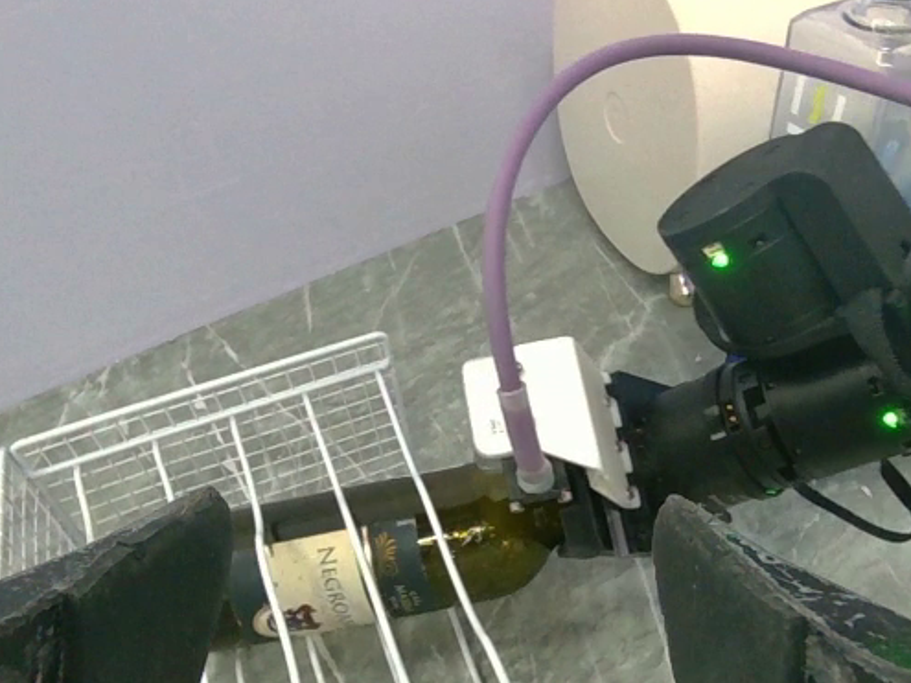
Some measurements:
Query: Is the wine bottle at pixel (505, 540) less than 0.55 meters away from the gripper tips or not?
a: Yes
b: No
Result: a
